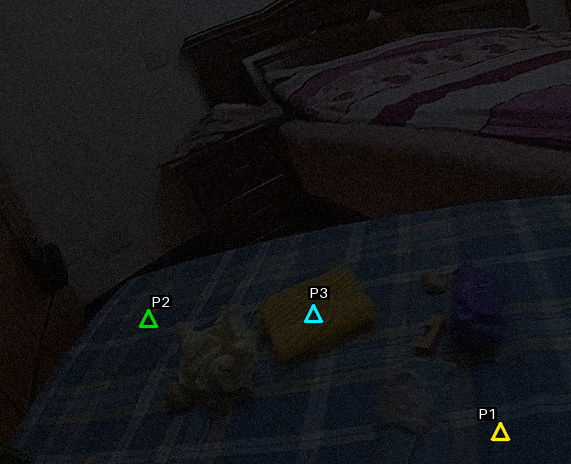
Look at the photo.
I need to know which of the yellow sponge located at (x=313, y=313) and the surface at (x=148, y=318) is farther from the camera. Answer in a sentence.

The surface at (x=148, y=318) is deeper.

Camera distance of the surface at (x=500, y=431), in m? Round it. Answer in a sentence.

The surface at (x=500, y=431) sits about 0.19 m away.

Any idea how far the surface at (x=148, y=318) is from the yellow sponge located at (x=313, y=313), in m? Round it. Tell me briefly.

~0.22 m

